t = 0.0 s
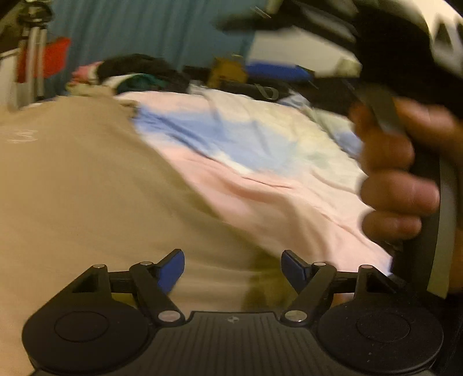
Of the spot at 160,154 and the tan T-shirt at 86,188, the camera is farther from the spot at 160,154.
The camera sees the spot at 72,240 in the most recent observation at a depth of 16 centimetres.
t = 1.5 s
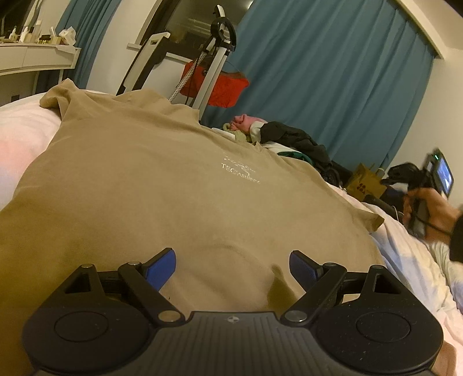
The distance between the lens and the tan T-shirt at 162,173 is 21 centimetres.
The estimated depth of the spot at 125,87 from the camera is 98 centimetres.
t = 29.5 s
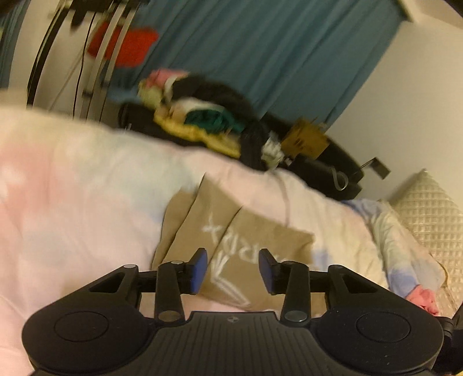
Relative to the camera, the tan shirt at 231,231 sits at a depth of 29 centimetres.
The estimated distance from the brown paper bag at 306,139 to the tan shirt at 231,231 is 137 centimetres.
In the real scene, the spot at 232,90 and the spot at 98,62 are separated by 70 centimetres, point to point.
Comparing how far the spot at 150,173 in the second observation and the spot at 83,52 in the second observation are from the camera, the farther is the spot at 83,52 in the second observation.
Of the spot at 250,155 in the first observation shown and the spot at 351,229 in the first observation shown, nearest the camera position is the spot at 351,229 in the first observation shown.
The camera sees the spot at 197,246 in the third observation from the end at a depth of 21 centimetres.
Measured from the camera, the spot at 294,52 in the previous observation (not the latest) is 120 centimetres away.
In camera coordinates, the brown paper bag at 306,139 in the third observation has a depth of 145 centimetres.
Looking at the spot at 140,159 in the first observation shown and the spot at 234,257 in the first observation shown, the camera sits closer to the spot at 234,257 in the first observation shown.
